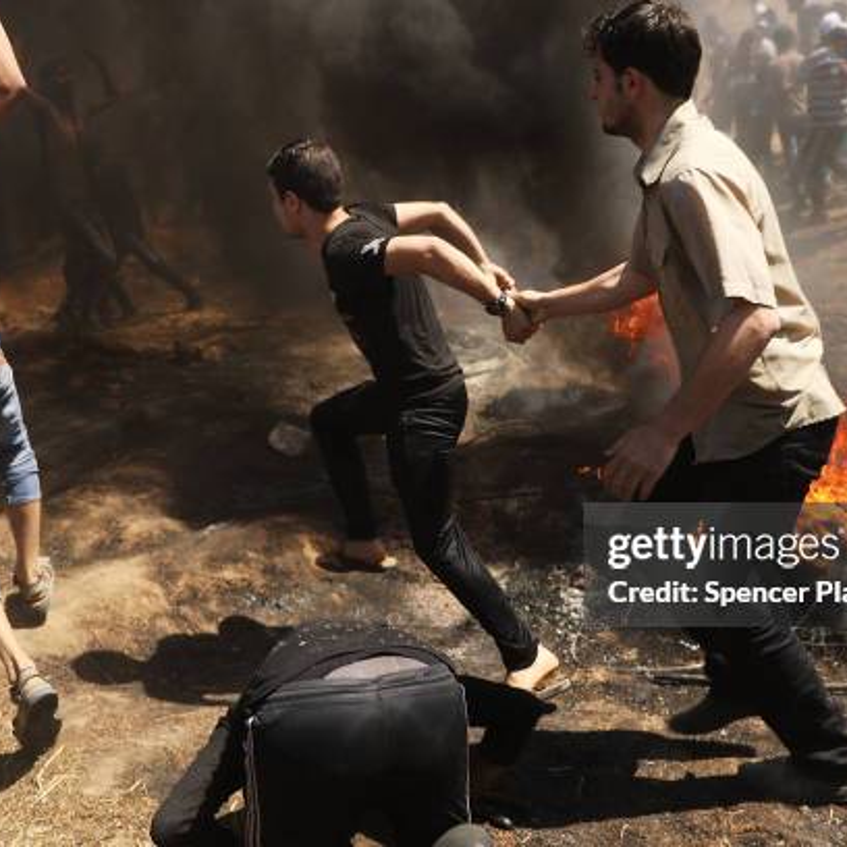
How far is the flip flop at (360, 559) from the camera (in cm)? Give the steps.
Opposite edges: (315, 559), (395, 559)
Physical size ≈ 37.1 cm
Size in the image = 395 - 315 = 80 px
Focal length ≈ 1080 px
Distance = focal length * physical size / size in the image = 1080 * 37.1 / 80 = 500.9 cm
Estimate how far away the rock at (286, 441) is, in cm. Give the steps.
Opposite edges: (266, 439), (311, 439)
Physical size ≈ 26.2 cm
Size in the image = 311 - 266 = 45 px
Distance = focal length * physical size / size in the image = 1080 * 26.2 / 45 = 628.8 cm
